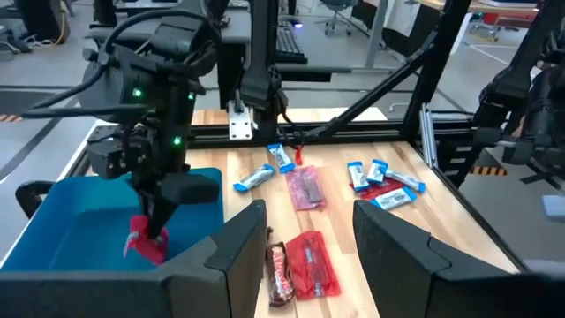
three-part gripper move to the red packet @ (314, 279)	Right: 31 mm; down: 237 mm; forward: 225 mm.
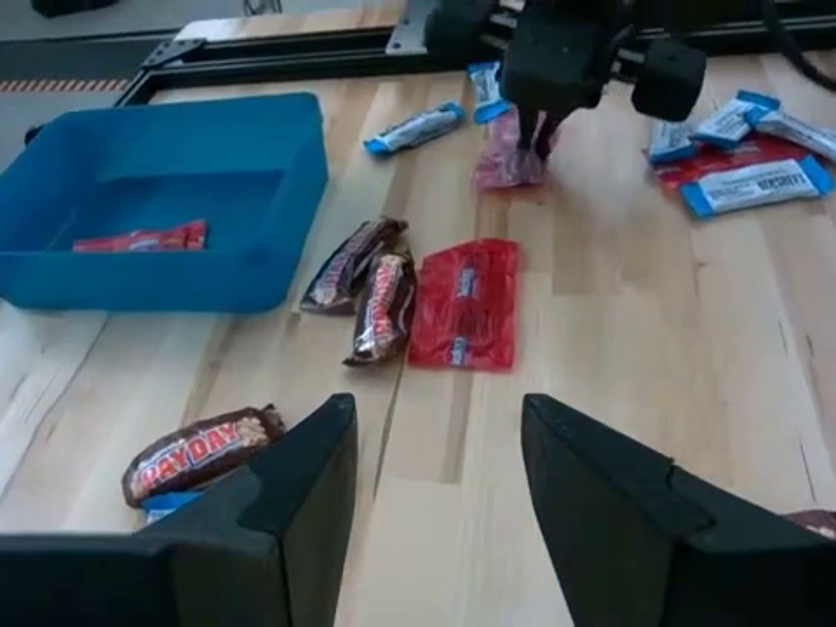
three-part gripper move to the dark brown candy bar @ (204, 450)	Left: 110 mm; down: 115 mm; forward: 164 mm.
